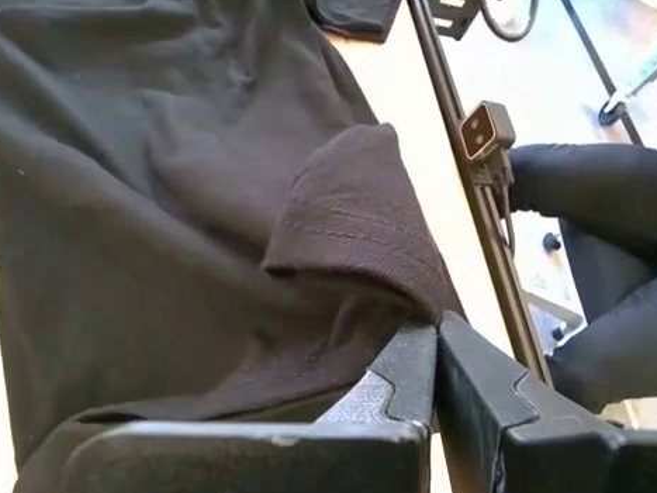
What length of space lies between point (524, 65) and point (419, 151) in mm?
1788

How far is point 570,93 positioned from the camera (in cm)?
193.0

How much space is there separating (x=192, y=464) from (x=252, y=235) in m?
0.280

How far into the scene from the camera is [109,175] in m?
0.320

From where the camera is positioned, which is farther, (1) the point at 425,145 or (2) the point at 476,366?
(1) the point at 425,145

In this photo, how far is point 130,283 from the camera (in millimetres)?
293

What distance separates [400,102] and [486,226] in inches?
6.22

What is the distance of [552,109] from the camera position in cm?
183.8

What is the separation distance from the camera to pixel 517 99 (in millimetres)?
1797

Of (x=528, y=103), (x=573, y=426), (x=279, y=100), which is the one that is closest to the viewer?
(x=573, y=426)

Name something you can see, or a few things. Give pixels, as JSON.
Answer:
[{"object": "cloth", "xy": [380, 254]}]

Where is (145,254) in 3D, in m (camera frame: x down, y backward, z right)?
(0.005, -0.296, -0.113)

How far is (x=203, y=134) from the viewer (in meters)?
0.364

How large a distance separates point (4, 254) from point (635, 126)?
2.349m

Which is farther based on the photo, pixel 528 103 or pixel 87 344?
pixel 528 103

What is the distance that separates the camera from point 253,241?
314 millimetres

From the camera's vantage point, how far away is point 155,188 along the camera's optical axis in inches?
13.18

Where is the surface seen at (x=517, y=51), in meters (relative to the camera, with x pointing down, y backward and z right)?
(-0.863, -1.941, 0.834)
